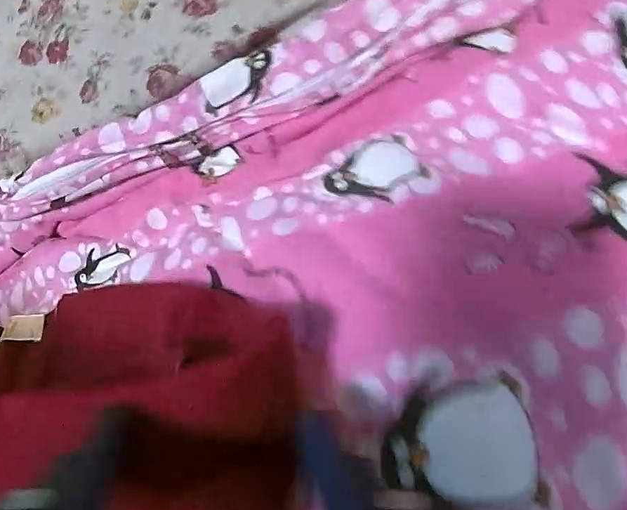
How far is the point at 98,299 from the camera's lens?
0.214m

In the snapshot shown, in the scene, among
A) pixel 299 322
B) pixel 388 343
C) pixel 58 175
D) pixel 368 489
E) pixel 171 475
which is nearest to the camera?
pixel 368 489

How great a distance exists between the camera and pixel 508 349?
0.126 meters

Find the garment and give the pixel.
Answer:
(16, 445)

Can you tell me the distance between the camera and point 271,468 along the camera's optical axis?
4.90 inches

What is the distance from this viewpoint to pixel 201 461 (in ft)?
0.370

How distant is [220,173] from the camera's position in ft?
0.831

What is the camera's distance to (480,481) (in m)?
0.103

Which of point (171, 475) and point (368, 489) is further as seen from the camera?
point (171, 475)

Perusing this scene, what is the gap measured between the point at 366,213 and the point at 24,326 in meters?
0.227

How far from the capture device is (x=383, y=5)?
21.9 centimetres

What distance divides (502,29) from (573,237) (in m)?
0.135

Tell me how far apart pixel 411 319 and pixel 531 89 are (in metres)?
0.135

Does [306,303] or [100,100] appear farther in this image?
[100,100]

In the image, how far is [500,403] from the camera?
11.6 centimetres

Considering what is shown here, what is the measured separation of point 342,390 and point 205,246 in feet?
0.387

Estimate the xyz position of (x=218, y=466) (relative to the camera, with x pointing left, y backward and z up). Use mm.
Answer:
(27, -116, -64)

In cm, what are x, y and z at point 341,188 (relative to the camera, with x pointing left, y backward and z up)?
(-1.5, -21.4, 3.3)
